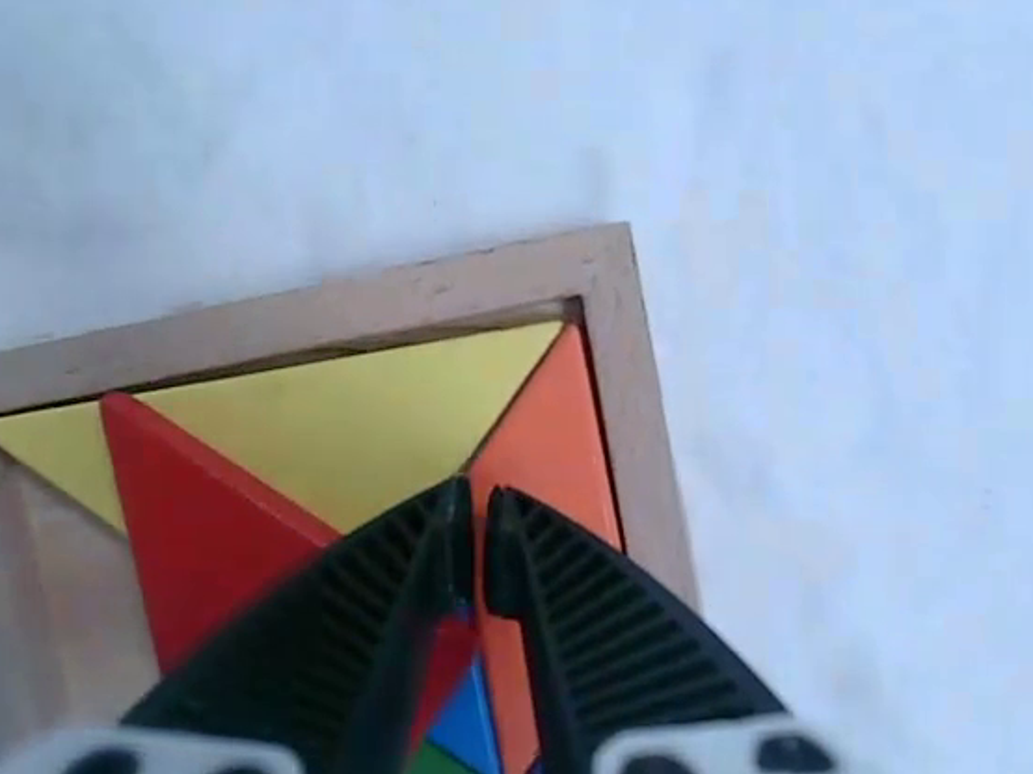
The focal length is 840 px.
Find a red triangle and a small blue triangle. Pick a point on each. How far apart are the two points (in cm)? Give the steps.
Red triangle: pixel (216, 536), depth ≈ 13.2 cm
Small blue triangle: pixel (460, 732), depth ≈ 13.3 cm
Offset across the image ≈ 4.9 cm
Depth offset = 13.3 − 13.2 = 0.1 cm
Total distance = √(offset across the image² + depth offset²) = √(4.9² + 0.1²) = 4.9 cm
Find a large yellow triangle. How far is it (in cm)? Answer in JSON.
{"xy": [348, 434], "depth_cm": 13.3}
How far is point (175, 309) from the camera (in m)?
0.141
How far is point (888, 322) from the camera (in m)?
0.136
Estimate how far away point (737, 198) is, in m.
0.136
